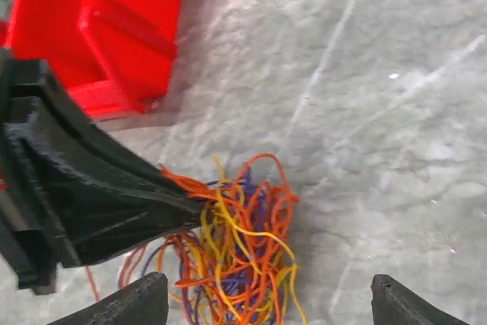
1. What about the glossy red plastic bin near 100,30, within 39 centimeters of the jaw tips? (Y/N)
Y
